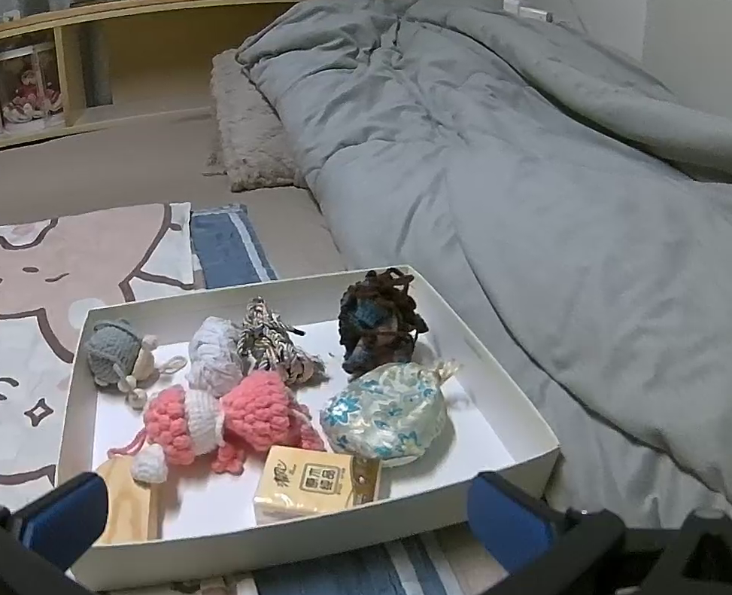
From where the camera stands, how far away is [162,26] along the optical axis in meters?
1.312

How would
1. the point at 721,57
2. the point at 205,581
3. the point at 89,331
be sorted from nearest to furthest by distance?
the point at 205,581, the point at 89,331, the point at 721,57

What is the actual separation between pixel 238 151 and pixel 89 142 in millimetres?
417

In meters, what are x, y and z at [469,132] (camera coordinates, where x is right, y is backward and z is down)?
(0.132, -0.676, -0.207)

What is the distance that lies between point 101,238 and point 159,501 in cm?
46.5

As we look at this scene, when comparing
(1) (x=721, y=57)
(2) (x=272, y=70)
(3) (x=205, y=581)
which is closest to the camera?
(3) (x=205, y=581)

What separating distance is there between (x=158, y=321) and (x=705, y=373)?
0.445 metres

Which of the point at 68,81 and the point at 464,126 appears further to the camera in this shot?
the point at 68,81

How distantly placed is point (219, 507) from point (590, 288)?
304mm

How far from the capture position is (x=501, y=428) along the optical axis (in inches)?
16.24

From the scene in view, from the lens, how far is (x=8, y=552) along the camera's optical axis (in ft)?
0.202

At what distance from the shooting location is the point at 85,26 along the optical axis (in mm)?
1246

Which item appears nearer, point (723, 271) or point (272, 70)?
point (723, 271)

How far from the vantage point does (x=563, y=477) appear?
0.341 m

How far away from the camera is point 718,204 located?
482mm

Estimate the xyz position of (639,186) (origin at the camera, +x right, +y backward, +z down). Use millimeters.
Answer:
(274, -504, -112)

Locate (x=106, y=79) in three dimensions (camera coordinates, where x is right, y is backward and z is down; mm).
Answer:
(-692, -1341, -616)

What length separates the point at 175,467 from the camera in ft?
1.212

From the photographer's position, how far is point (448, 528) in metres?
0.351

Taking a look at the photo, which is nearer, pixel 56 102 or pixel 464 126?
pixel 464 126

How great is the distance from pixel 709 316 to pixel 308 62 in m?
0.757

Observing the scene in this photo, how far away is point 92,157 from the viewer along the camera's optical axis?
1015mm

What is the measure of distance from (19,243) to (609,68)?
0.949 meters
